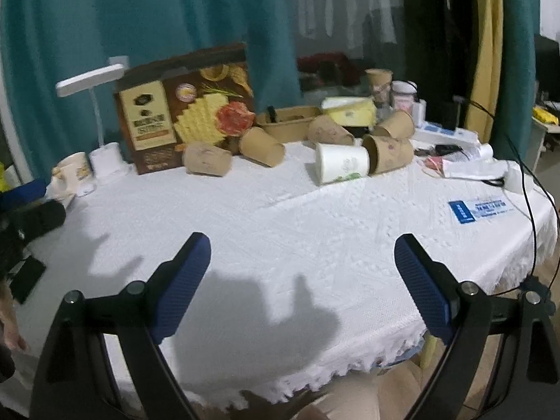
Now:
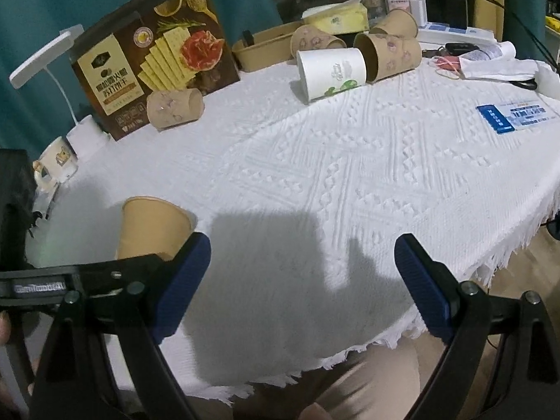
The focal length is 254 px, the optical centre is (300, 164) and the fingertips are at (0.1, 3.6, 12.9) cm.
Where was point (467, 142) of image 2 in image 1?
[435, 229]
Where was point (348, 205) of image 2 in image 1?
[345, 266]
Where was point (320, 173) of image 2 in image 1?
[326, 242]
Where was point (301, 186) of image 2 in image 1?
[312, 249]
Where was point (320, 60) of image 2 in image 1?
[335, 153]
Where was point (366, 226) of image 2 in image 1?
[356, 280]
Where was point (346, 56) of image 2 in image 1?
[355, 153]
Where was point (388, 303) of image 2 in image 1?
[369, 329]
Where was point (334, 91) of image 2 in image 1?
[341, 179]
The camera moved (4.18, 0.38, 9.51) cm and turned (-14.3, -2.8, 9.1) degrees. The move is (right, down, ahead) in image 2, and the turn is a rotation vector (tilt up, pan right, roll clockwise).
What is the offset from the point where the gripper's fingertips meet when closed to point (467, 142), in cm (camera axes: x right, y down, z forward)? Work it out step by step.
In image 1: (435, 229)
Lens distortion: too large to triangulate
Depth by eye ≈ 21.9 cm
Right of the camera ≈ 17.2 cm
Down from the camera ≈ -2.3 cm
From the fingertips = (right, down, depth) - fingertips = (17.2, -2.3, 21.9) - (0.1, 3.6, 12.9) = (17.1, -5.9, 9.0) cm
Is that point where the fingertips would close? no
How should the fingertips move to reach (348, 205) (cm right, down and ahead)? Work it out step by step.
In image 1: (345, 266)
Lens distortion: too large to triangulate
Depth by eye ≈ 21.0 cm
Right of the camera ≈ 4.1 cm
Down from the camera ≈ 3.5 cm
From the fingertips = (right, down, depth) - fingertips = (4.1, 3.5, 21.0) - (0.1, 3.6, 12.9) = (4.0, -0.1, 8.1) cm
Is that point where the fingertips would close? no
